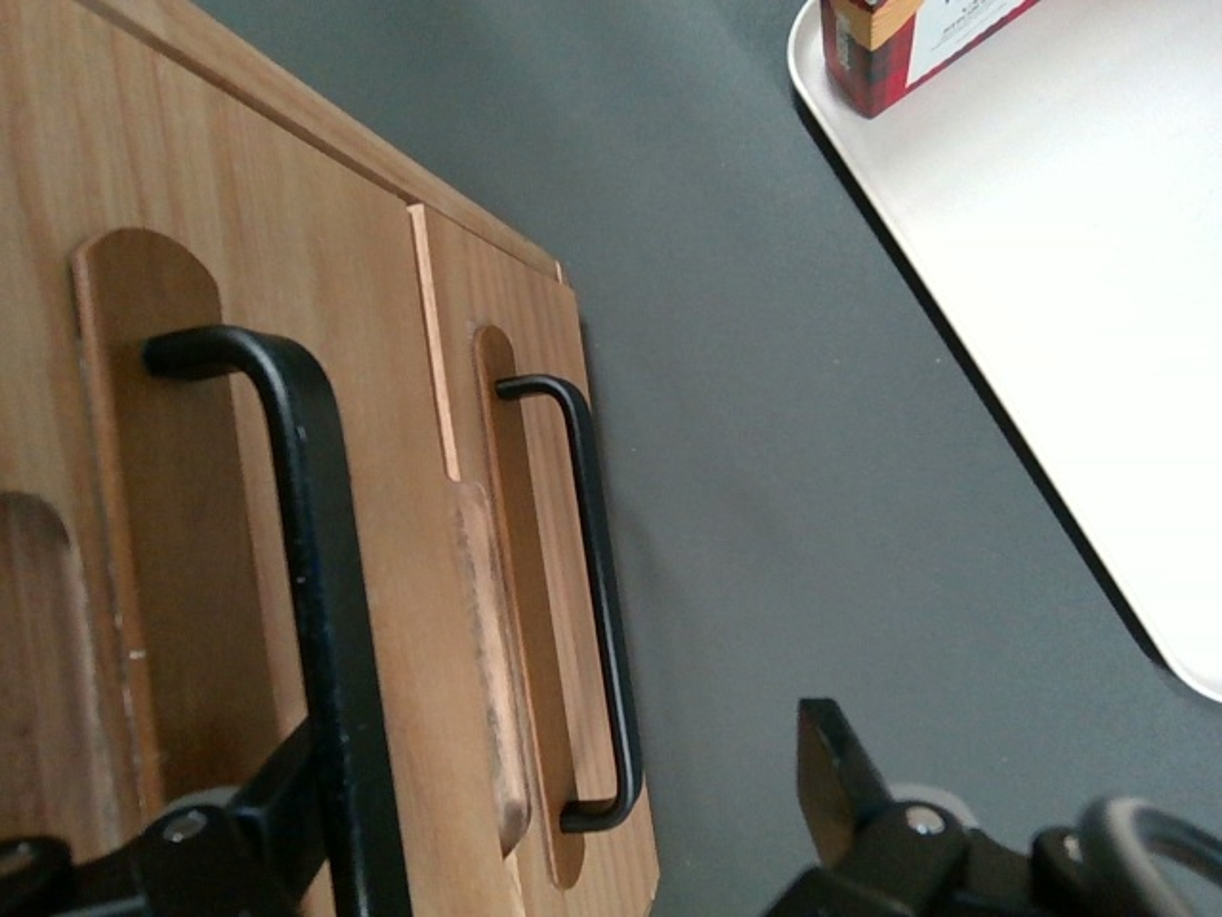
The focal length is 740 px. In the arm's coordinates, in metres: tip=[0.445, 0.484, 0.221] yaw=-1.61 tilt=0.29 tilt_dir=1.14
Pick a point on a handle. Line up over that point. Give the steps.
Handle: pixel (583, 816)
Where the gripper would land: (728, 550)
Error right in the picture ≈ -0.036 m
Error up in the picture ≈ -0.079 m
Picture right, in the arm's axes = (cos(yaw), sin(yaw)) = (cos(-1.61), sin(-1.61)) = (-0.039, -0.999)
Picture up, in the arm's axes = (-sin(yaw), cos(yaw)) = (0.999, -0.039)
Move = error right × picture right + error up × picture up = -0.036 × (-0.039, -0.999) + (-0.079) × (0.999, -0.039) = (-0.078, 0.039) m
Goal = tip + move = (0.445, 0.484) + (-0.078, 0.039) = (0.367, 0.523) m
Length of the move = √((-0.078)² + 0.039²) = 0.087 m
Lined up already (within 0.02 m)? 0.087 ≥ 0.02, so no
